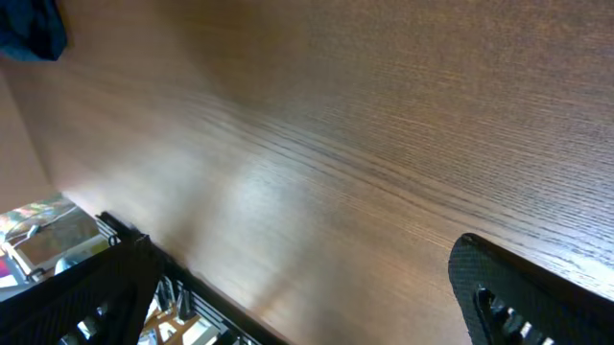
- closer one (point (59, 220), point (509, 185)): point (509, 185)
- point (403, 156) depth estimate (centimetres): 25
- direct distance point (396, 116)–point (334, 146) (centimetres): 7
